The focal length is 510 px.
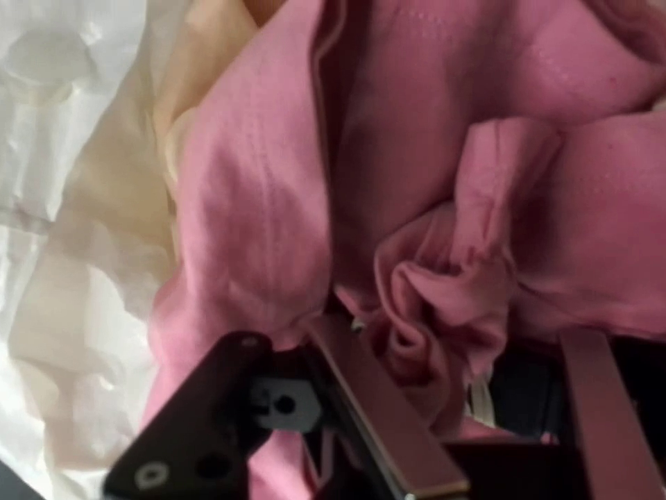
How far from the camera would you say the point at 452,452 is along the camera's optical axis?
0.088 meters

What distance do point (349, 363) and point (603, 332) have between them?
6.6 cm

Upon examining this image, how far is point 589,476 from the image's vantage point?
84mm

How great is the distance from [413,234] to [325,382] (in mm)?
43

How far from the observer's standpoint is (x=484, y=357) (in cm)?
12.2

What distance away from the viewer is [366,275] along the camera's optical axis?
0.134 meters

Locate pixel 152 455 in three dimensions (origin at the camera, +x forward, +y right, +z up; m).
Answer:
(0.084, -0.030, -0.034)

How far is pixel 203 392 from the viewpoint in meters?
0.104

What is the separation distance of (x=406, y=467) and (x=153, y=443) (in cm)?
4.3

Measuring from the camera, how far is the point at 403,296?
12.1 cm

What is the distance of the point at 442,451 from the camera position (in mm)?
79

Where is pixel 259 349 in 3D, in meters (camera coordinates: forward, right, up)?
(0.122, -0.018, -0.024)

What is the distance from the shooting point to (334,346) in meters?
0.113

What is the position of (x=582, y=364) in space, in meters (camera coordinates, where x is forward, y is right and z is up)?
(0.114, 0.054, -0.025)

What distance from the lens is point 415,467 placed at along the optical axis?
75mm
